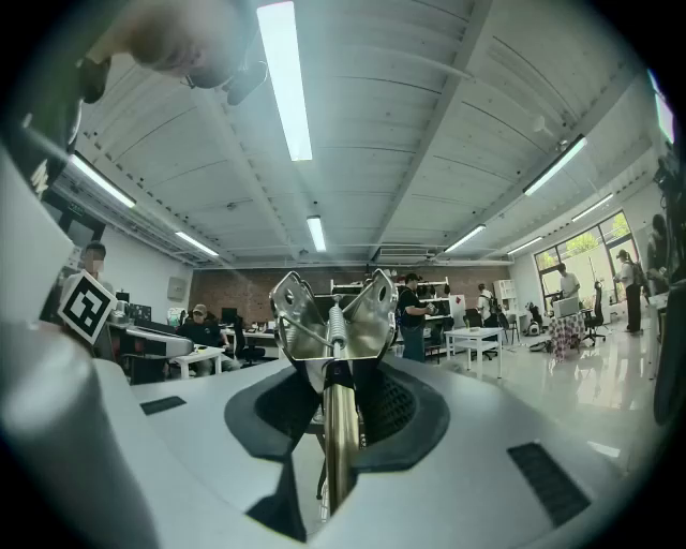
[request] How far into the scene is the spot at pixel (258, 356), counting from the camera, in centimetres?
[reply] 291 cm
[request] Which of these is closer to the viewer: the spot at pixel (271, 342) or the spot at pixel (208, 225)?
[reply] the spot at pixel (208, 225)
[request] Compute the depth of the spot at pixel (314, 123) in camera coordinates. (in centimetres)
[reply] 124 cm
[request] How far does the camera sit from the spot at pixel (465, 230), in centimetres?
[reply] 303 cm
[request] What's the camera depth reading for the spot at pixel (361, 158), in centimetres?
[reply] 166 cm
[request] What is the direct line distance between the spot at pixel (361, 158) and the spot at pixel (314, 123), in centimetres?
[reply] 66 cm
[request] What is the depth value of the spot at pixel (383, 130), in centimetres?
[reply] 131 cm
